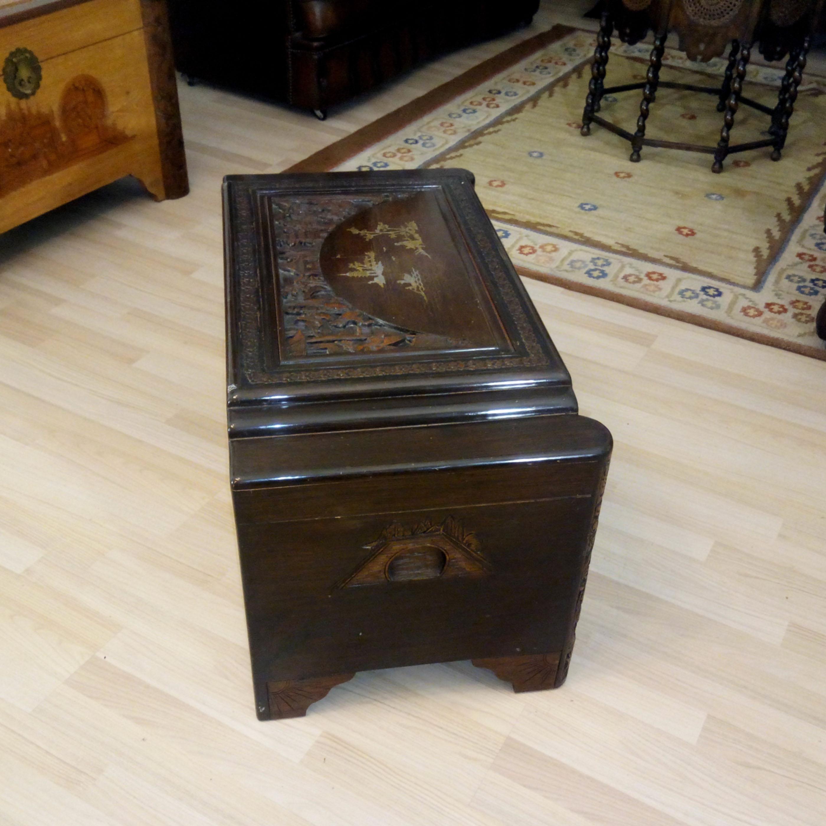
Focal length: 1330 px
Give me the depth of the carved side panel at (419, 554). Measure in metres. 1.769 metres
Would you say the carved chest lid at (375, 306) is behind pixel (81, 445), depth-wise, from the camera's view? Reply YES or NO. NO
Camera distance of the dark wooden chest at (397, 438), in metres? 1.712 metres
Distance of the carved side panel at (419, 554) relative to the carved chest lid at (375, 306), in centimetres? 37.0 centimetres
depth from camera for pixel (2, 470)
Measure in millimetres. 2286 millimetres
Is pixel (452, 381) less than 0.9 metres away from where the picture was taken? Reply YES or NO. NO
